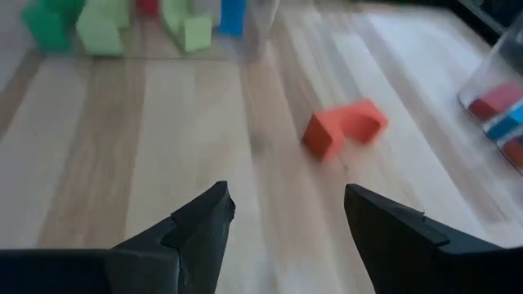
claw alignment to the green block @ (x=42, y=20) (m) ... left 0.21 / up 0.08
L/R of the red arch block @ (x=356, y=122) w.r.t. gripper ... right
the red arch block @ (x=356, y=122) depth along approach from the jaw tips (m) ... 0.13
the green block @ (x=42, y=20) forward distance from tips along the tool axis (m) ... 0.16
